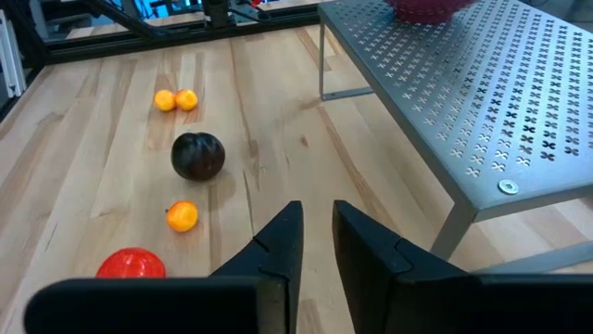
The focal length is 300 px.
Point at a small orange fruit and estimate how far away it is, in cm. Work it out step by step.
Location: (182, 213)
Edge pixels: (182, 200), (182, 231)
Apparent size = 231 - 200 = 31 px
Actual size: about 3.1 cm
Distance from the camera = focal length * actual size / apparent size = 300 * 3.1 / 31 = 30.0 cm
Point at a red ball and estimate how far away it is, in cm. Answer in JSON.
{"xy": [132, 263], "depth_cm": 24.7}
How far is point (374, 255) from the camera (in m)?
0.07
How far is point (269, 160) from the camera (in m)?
0.38
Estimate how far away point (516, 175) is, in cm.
16.7
